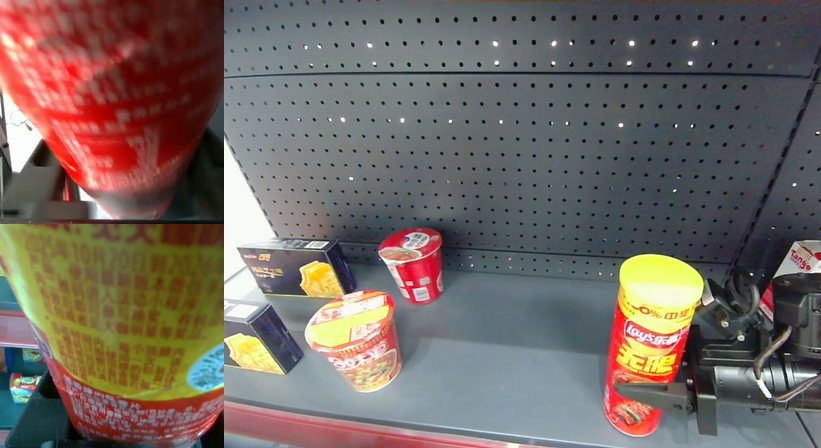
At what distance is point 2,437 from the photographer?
0.53 m

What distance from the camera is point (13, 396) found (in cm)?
52.3

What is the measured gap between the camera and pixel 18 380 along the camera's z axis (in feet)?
1.64

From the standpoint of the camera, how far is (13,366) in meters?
0.60

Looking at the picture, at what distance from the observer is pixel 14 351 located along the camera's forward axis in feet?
2.00
